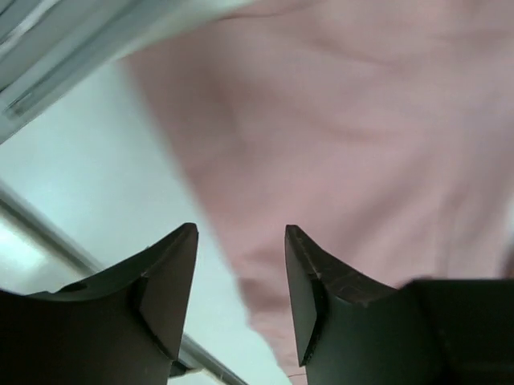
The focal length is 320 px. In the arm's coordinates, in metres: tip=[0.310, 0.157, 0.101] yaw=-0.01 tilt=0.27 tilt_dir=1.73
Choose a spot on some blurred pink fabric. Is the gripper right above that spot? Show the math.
Blurred pink fabric: pixel (361, 120)
Going straight down, the gripper lands at: (250, 145)
Offset right in the picture: about 0.073 m
Offset up in the picture: about 0.021 m
Picture right, in the arm's axes = (cos(yaw), sin(yaw)) = (cos(-0.01), sin(-0.01)) = (1.000, -0.010)
Picture up, in the arm's axes = (-sin(yaw), cos(yaw)) = (0.010, 1.000)
Move = offset right * picture right + offset up * picture up = 0.073 * (1.000, -0.010) + 0.021 * (0.010, 1.000) = (0.073, 0.020) m
New position = tip + move = (0.310, 0.157) + (0.073, 0.020) = (0.383, 0.177) m
Length of the move = sqrt(0.073^2 + 0.020^2) = 0.076 m
Lined up (within 0.02 m)? 0.076 >= 0.02, so no
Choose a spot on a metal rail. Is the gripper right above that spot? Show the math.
Metal rail: pixel (48, 72)
Going straight down, the gripper lands at: (250, 145)
Offset right in the picture: about -0.135 m
Offset up in the picture: about 0.049 m
Picture right, in the arm's axes = (cos(yaw), sin(yaw)) = (cos(-0.01), sin(-0.01)) = (1.000, -0.010)
Picture up, in the arm's axes = (-sin(yaw), cos(yaw)) = (0.010, 1.000)
Move = offset right * picture right + offset up * picture up = -0.135 * (1.000, -0.010) + 0.049 * (0.010, 1.000) = (-0.135, 0.050) m
New position = tip + move = (0.310, 0.157) + (-0.135, 0.050) = (0.175, 0.207) m
Length of the move = sqrt((-0.135)^2 + 0.050^2) = 0.144 m
Lined up (within 0.02 m)? 0.144 >= 0.02, so no
